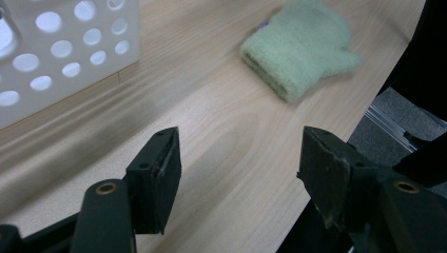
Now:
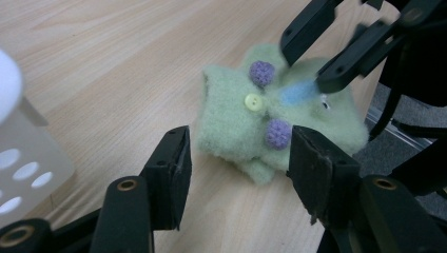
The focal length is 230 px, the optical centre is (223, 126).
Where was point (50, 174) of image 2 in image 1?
[126, 45]
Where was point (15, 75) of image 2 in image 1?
out of view
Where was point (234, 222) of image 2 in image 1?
[265, 126]
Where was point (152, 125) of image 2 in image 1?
[202, 42]
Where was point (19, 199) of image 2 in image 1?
[104, 57]
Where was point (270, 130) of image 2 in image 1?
moved
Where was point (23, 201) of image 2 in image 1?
[104, 62]
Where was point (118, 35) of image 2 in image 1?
out of view
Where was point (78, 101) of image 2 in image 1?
[142, 12]
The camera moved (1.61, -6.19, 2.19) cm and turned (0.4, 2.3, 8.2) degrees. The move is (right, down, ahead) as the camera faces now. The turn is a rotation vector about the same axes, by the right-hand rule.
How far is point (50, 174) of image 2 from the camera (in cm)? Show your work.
Same point in image 1: (126, 45)
Lens distortion: small
Corrected for the turn = (126, 45) rotated by (-0.4, -2.3, -8.2) degrees = (104, 61)
Parallax in y = 61 - 174 = -113 px
Pixels from centre = 61 - 126 = -65 px
Depth = (focal length * move down - pixels from centre * move ahead) / parallax = (230 * (-6.19) - (-65) * 2.19) / (-113) = (-1423.7 - (-142.35)) / (-113) = -1281.35 / (-113) = 11.3 cm
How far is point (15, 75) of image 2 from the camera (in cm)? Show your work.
Same point in image 1: out of view, so can't triangulate
Depth: about 6.7 cm
